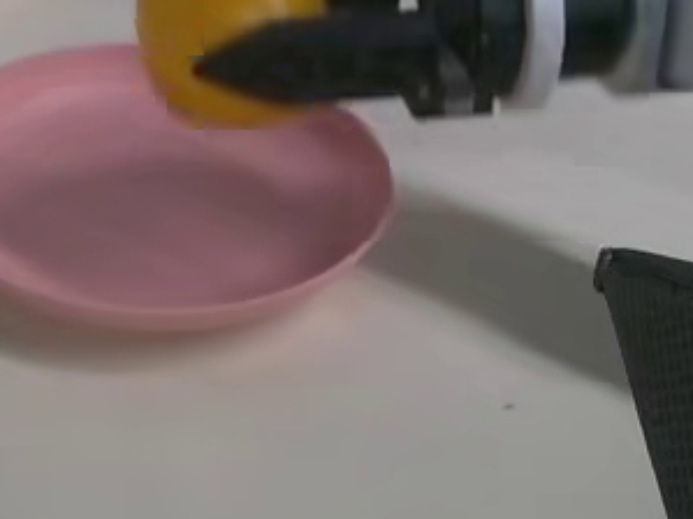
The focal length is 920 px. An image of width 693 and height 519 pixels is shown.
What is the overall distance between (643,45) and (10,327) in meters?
0.23

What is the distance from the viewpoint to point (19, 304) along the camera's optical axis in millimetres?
314

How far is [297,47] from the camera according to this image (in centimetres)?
27.4

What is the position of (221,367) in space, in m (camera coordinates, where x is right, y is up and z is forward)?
(-0.043, -0.037, 0.311)

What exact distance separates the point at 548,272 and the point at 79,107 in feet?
0.73

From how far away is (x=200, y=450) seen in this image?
0.28 meters

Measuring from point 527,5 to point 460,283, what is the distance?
4.75 inches

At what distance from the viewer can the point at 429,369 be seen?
327mm

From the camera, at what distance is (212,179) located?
1.290ft

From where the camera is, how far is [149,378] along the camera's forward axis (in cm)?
30.0

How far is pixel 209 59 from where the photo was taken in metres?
0.28

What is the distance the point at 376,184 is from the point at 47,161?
14.2cm

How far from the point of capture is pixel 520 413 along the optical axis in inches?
12.49

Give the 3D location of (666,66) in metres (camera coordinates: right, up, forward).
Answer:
(0.102, 0.063, 0.309)

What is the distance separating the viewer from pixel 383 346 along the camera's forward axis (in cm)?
33.2

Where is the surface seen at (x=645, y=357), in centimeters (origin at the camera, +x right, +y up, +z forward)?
(2.9, -1.0, 9.5)

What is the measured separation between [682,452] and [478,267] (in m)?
0.28
